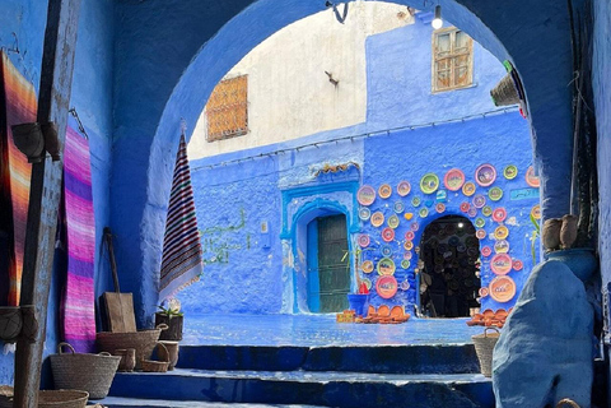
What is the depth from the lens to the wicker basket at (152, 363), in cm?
426.6
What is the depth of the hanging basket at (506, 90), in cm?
496.9
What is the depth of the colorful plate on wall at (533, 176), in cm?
1024.2
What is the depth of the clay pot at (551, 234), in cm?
360.7
